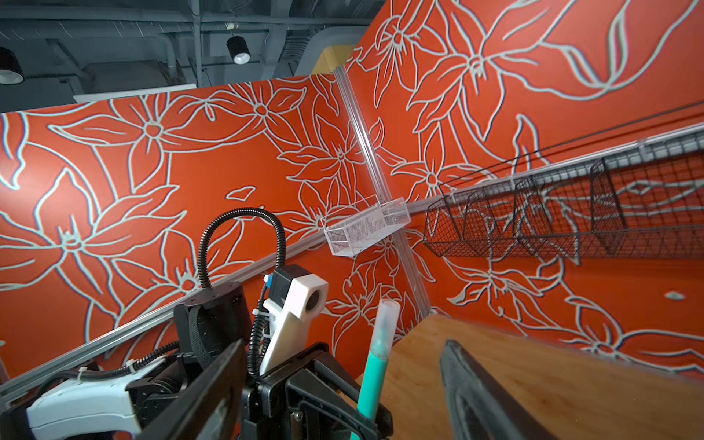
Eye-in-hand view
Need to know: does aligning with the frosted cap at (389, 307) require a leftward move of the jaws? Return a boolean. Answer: False
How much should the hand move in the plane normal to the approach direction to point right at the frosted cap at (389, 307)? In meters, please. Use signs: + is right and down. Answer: (0.03, 0.05)
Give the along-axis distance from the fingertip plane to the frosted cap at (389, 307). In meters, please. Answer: 0.07
